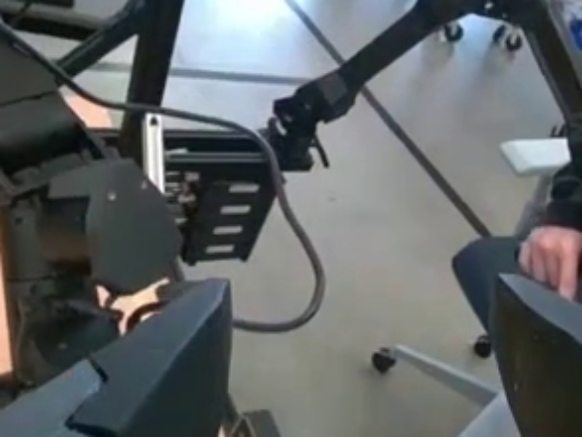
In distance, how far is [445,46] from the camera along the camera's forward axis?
13.523ft

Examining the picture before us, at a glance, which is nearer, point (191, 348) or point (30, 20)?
point (191, 348)

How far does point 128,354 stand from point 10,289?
0.370 m

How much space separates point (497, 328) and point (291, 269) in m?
1.971

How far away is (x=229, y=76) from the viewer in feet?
9.476

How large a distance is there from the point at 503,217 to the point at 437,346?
3.095ft

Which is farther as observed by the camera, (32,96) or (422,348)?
(422,348)

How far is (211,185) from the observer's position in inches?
36.16

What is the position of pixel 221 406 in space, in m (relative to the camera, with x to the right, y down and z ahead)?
(-0.011, 0.029, 0.100)

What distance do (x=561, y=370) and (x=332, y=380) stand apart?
1.757 m

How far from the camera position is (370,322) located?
2.001 metres

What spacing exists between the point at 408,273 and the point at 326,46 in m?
1.661

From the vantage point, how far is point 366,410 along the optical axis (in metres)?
1.744

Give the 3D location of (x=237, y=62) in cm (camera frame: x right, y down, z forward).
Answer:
(-25.3, -73.7, 301.0)

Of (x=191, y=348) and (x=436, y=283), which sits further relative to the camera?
(x=436, y=283)

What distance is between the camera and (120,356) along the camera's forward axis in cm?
7.6

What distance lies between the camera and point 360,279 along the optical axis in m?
2.143

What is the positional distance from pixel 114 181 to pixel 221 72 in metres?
2.607

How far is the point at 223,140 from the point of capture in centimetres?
93.8

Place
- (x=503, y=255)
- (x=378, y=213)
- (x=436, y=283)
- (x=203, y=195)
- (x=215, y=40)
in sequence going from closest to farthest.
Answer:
1. (x=203, y=195)
2. (x=503, y=255)
3. (x=436, y=283)
4. (x=378, y=213)
5. (x=215, y=40)

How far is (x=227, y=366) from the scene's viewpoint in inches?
4.06

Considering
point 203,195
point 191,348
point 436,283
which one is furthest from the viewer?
point 436,283

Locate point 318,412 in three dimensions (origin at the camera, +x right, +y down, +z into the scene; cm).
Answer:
(7.2, 50.0, 169.3)
